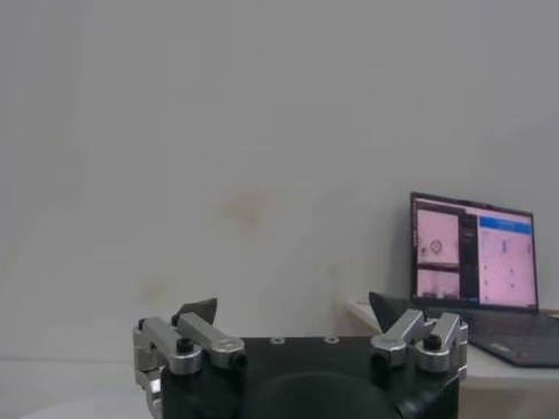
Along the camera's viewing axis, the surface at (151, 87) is 28.3 in out.
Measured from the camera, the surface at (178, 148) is 28.6 in away.
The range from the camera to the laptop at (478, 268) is 32.0 in.
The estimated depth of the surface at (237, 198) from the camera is 29.6 in.
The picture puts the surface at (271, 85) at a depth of 30.5 in.
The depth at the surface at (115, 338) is 27.3 in.
